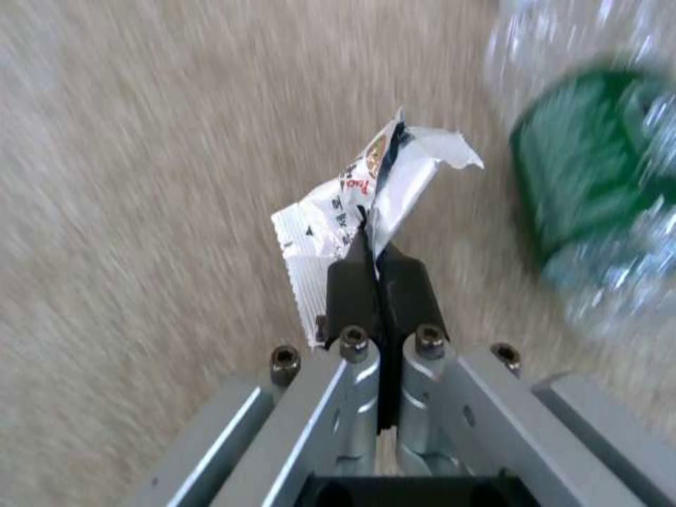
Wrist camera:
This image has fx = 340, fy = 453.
Operator: Between pixel column 89, row 217 and the small white wrapper @ column 352, row 212, what's closest to the camera?
Robot: The small white wrapper @ column 352, row 212 is closer to the camera.
Operator: Where along the depth axis is pixel column 332, row 166, counting from the camera, in centimeters? Round it.
Robot: About 17 cm from the camera.
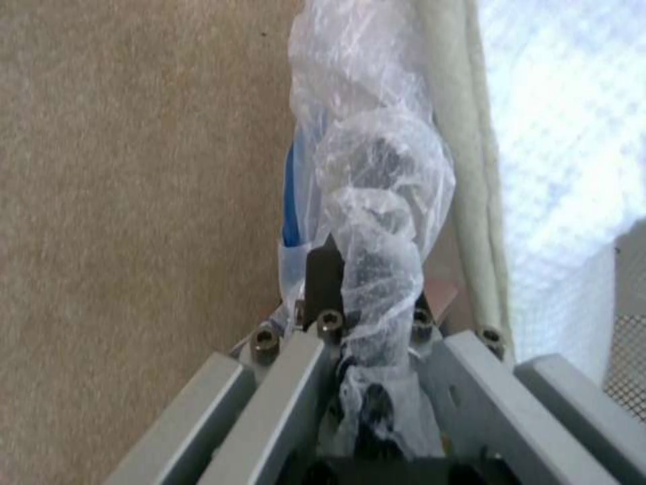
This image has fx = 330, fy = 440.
Operator: Between pixel column 386, row 333 and pixel column 272, row 223, what's closest to the camera?
Robot: Pixel column 386, row 333 is closer to the camera.
Operator: Where along the depth axis is pixel column 69, row 192, counting from the camera, in centimeters? Round it.
Robot: About 29 cm from the camera.
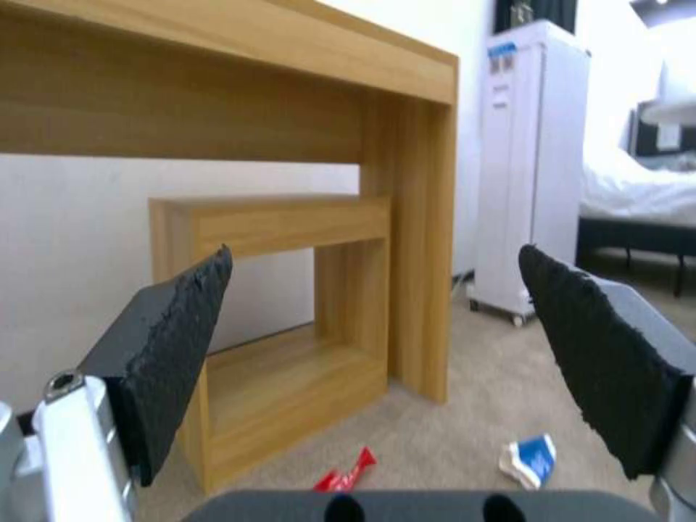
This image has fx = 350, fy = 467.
Operator: Between pixel column 337, row 402 and the white appliance @ column 532, row 167, what's closest to the camera?
Robot: Pixel column 337, row 402 is closer to the camera.
Operator: Where along the depth axis is pixel column 314, row 49, counting from the camera, in centimeters? Round it.
Robot: About 66 cm from the camera.
